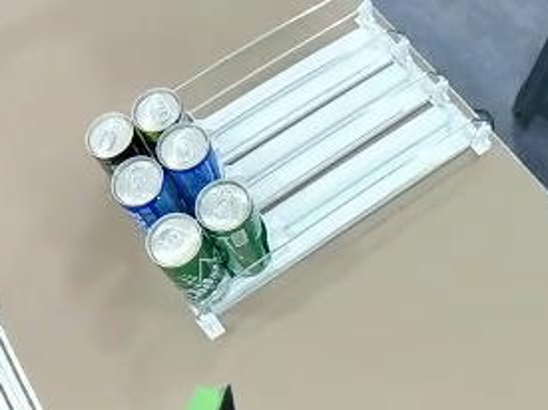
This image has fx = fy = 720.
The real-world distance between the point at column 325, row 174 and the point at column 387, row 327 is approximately 19 centimeters.
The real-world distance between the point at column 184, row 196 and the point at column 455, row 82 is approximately 133 centimeters.
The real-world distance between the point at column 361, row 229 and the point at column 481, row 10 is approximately 140 centimeters.
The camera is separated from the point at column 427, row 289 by 73 centimeters.
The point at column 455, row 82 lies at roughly 187 centimeters from the camera.
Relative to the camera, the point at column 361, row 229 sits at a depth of 77 centimeters.
